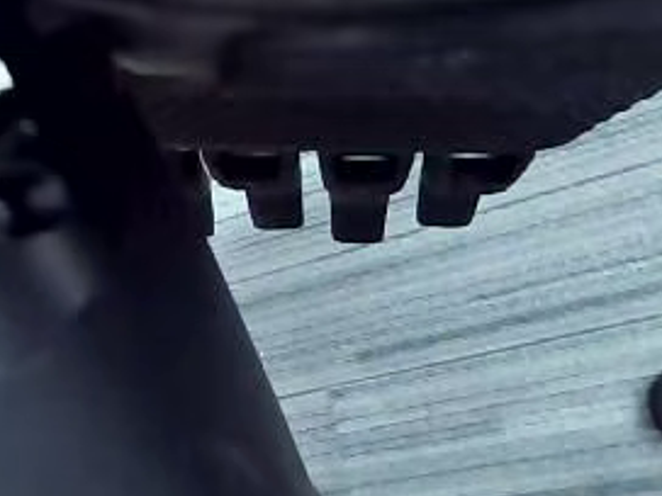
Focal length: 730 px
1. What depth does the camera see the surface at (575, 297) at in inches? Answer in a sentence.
Relative to the camera, the surface at (575, 297) sits at a depth of 23.2 inches.
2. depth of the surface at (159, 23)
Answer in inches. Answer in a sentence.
The photo places the surface at (159, 23) at a depth of 2.1 inches.
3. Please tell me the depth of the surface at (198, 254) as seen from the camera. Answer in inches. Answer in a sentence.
Measured from the camera, the surface at (198, 254) is 2.5 inches away.
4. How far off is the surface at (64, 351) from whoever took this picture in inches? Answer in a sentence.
The surface at (64, 351) appears at a camera distance of 2.1 inches.
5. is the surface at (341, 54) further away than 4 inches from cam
nope
